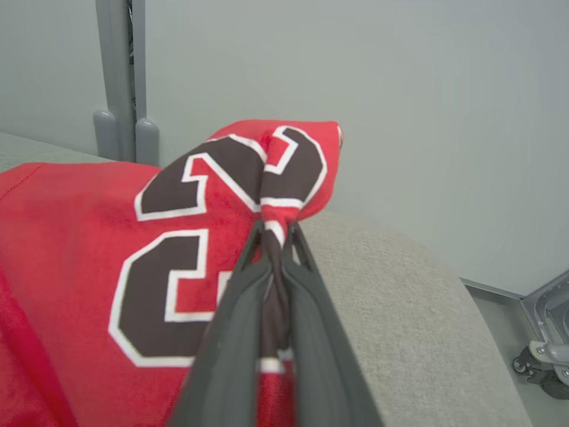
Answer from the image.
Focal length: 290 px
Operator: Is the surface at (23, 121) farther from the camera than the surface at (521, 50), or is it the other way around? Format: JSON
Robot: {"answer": "surface at (23, 121)"}
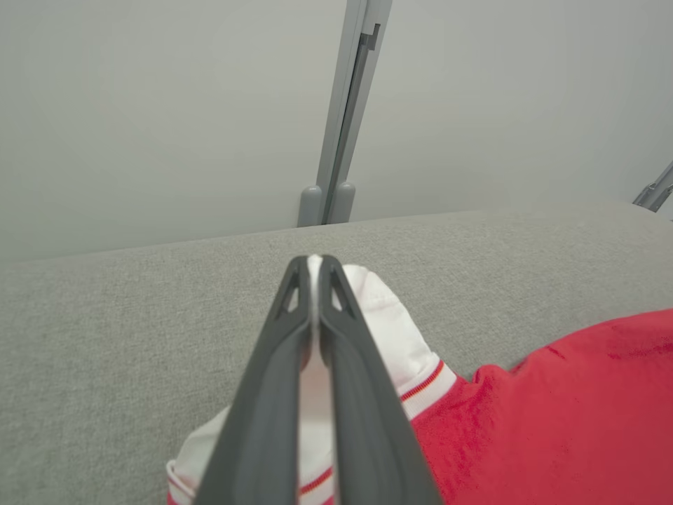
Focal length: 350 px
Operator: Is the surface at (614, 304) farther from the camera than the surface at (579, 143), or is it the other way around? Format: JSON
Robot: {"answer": "surface at (579, 143)"}
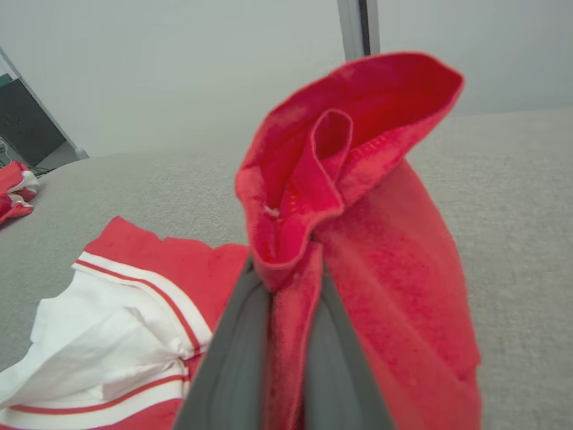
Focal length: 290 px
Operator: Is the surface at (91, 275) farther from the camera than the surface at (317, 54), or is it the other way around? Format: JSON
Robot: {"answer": "surface at (317, 54)"}
